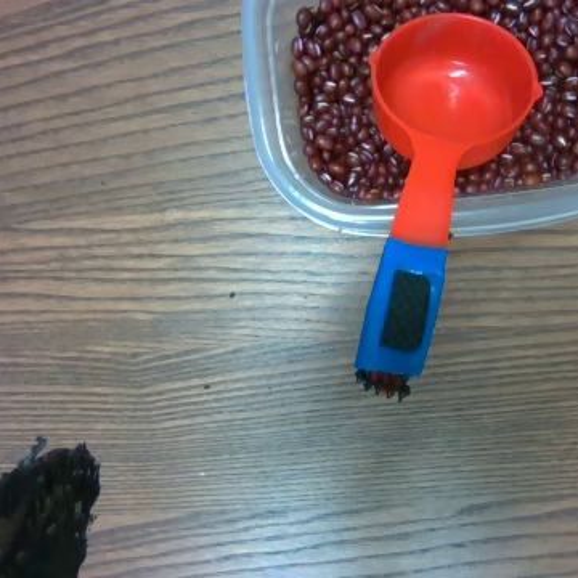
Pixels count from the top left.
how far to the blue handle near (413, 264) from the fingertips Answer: 9.4 centimetres from the fingertips.
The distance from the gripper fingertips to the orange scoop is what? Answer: That's about 18.4 centimetres.
